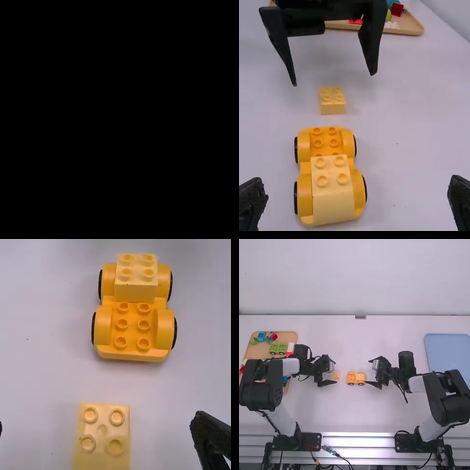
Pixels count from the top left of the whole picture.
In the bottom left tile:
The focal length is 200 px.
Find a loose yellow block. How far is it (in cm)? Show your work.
Position in the image: (102, 452)
Edges: (77, 436), (129, 436)
Span in the image = 129 − 77 = 52 px
Physical span ≈ 3.1 cm
Distance from the camera = focal length × physical span ÷ span in the image = 200 × 3.1 ÷ 52 = 11.9 cm
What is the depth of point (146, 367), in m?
0.15
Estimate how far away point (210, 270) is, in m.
0.20
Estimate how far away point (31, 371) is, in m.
0.16
